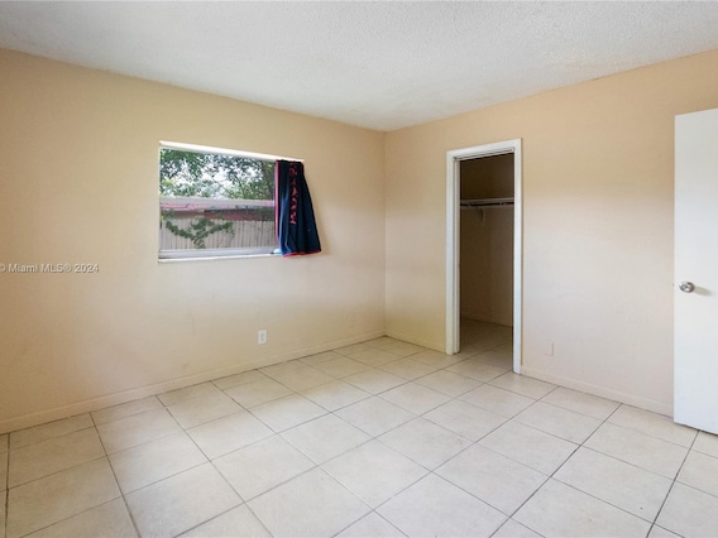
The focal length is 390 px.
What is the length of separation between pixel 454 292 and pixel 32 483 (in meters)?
3.50

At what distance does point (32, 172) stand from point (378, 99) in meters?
2.61

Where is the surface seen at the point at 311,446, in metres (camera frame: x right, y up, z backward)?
(-0.28, -1.05, -2.31)

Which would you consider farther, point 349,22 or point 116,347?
point 116,347

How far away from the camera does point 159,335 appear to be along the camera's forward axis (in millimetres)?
3008

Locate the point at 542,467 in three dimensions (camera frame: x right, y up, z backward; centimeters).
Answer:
(98, -106, -214)

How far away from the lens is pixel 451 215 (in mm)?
3991

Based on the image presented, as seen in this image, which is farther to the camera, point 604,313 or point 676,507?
point 604,313

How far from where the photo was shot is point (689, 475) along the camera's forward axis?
210cm

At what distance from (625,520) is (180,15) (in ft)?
10.6

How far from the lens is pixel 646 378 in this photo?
2883 millimetres

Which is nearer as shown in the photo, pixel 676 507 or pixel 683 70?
pixel 676 507

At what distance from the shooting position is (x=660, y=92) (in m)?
2.75

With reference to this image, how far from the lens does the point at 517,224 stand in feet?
11.5

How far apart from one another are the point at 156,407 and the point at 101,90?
7.50ft

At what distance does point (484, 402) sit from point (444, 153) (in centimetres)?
241

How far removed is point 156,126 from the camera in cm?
292

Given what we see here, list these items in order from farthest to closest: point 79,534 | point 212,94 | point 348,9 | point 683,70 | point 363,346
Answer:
1. point 363,346
2. point 212,94
3. point 683,70
4. point 348,9
5. point 79,534

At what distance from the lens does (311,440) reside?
2.38 meters

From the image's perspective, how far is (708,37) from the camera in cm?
239

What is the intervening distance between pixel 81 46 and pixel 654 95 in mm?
3730

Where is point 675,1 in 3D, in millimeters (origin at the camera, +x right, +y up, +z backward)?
(1569, 1328, -2022)

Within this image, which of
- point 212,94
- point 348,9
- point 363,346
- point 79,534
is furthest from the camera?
point 363,346
